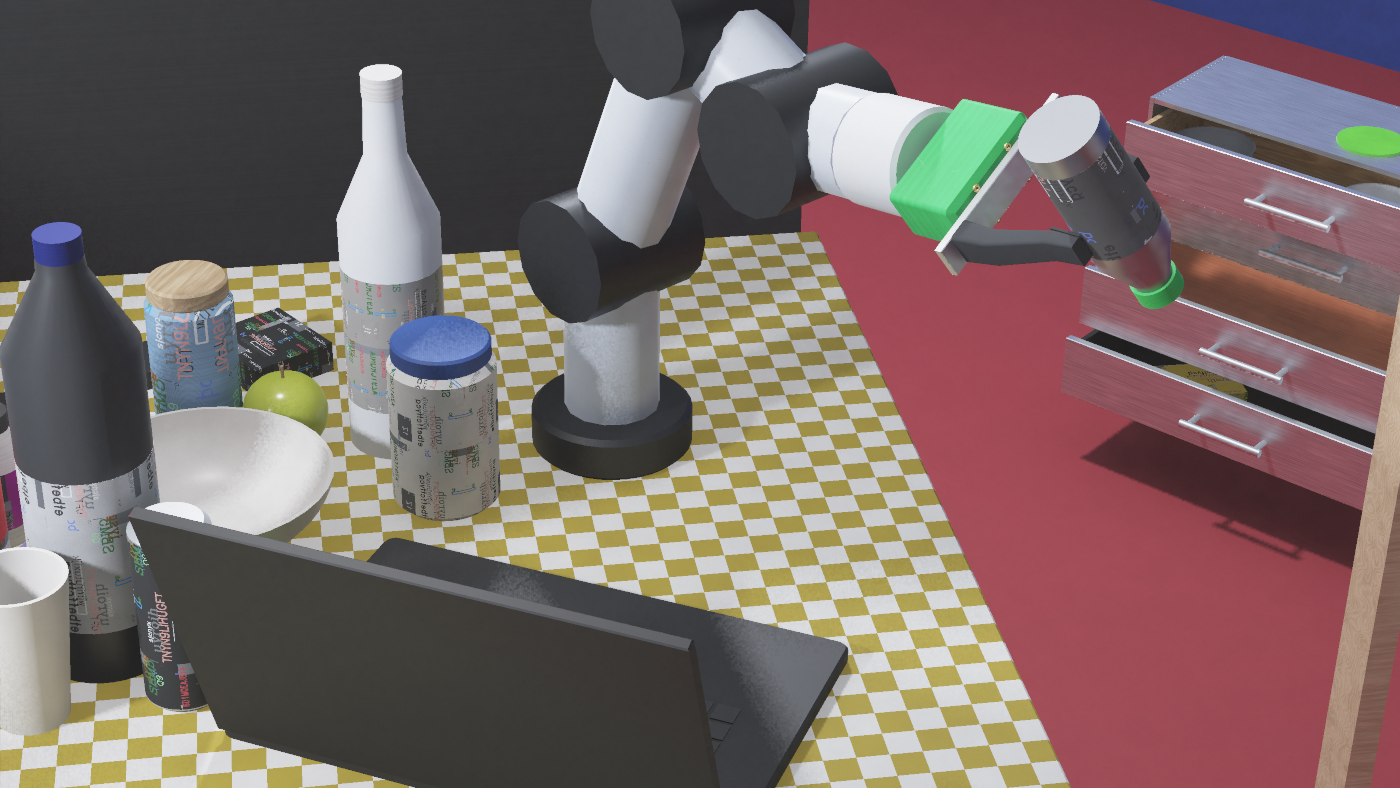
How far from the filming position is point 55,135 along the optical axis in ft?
7.310

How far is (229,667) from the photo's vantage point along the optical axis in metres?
1.557

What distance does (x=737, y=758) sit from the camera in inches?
62.87

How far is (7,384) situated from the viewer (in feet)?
5.188

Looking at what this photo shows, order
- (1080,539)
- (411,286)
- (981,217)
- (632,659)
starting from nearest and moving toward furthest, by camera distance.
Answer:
(632,659), (981,217), (411,286), (1080,539)

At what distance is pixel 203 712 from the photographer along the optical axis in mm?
1650

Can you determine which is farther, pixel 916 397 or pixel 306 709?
pixel 916 397

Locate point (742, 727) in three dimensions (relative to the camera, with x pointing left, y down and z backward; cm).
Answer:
(-2.7, 21.4, -162.4)

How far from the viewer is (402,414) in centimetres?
180.9

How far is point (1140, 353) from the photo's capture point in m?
3.665

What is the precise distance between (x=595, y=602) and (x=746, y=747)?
0.617 ft

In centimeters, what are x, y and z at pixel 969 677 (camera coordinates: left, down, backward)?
(-18.0, 19.0, -169.4)

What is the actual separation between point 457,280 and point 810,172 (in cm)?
60.6

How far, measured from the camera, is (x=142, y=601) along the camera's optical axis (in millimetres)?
1608

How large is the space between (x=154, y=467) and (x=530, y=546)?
0.300 metres

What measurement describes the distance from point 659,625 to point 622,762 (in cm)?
25.7
